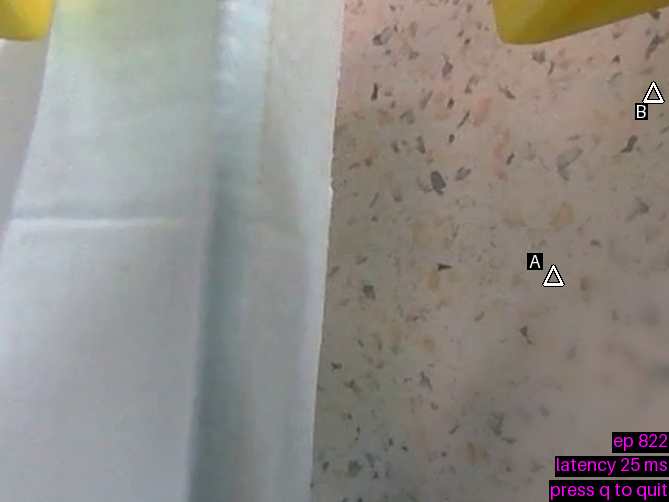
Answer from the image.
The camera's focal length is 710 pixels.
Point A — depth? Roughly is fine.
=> approximately 11cm
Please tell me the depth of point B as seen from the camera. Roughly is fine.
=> approximately 10cm
